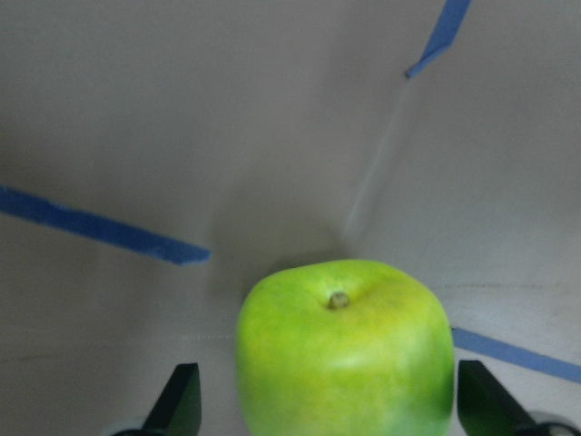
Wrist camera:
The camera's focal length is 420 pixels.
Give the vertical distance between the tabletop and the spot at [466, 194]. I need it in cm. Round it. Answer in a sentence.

Measured up from the tabletop, the spot at [466, 194] is at 0 centimeters.

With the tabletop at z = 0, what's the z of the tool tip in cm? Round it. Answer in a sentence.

The fingertips are 4 centimeters off the tabletop.

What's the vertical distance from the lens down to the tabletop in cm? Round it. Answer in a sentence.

The camera is 17 centimeters above the tabletop.

